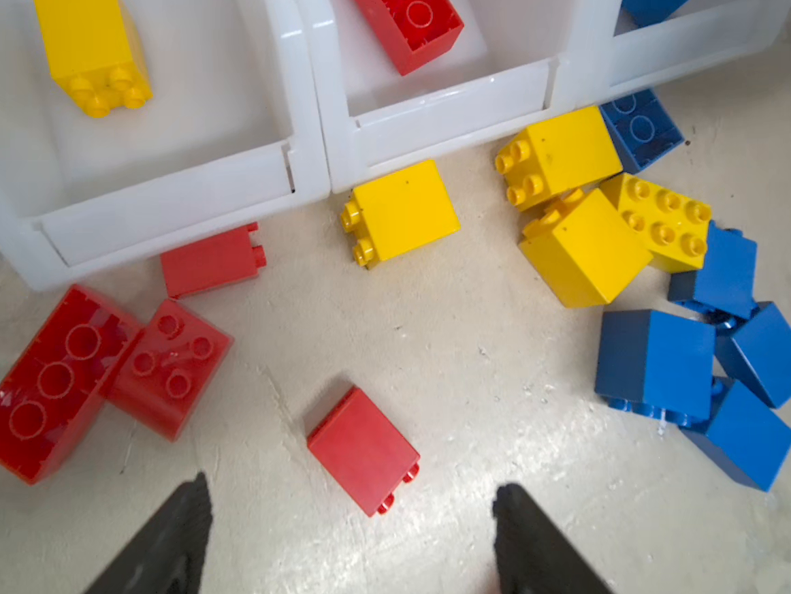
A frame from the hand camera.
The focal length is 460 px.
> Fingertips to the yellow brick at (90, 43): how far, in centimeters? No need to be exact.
19 centimeters
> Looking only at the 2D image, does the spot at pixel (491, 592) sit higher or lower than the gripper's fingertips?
lower
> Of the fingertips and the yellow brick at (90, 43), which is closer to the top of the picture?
the yellow brick at (90, 43)
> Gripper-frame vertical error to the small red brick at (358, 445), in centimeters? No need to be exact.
down 6 centimeters
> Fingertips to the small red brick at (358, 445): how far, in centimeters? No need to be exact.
10 centimeters
